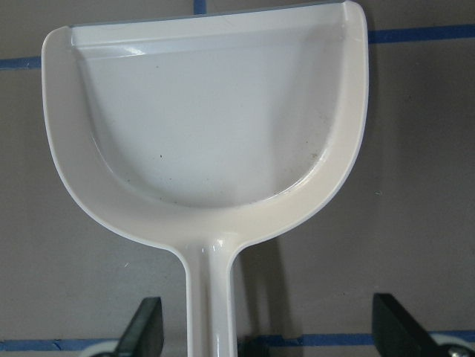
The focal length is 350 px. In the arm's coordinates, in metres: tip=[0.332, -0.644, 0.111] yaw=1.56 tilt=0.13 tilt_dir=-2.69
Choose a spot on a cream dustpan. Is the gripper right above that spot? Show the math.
Cream dustpan: at (203, 134)
Spot straight below the gripper: (262, 250)
Error right in the image ~ -0.044 m
Error up in the image ~ 0.095 m
Image right, in the arm's axes = (cos(yaw), sin(yaw)) = (cos(1.56), sin(1.56)) = (0.011, 1.000)
Image up, in the arm's axes = (-sin(yaw), cos(yaw)) = (-1.000, 0.011)
Move = error right * image right + error up * image up = -0.044 * (0.011, 1.000) + 0.095 * (-1.000, 0.011) = (-0.095, -0.043) m
Target = tip + move = (0.332, -0.644) + (-0.095, -0.043) = (0.237, -0.687) m
Distance to move = sqrt((-0.095)**2 + (-0.043)**2) = 0.104 m
Lined up (within 0.02 m)? 0.104 >= 0.02, so no
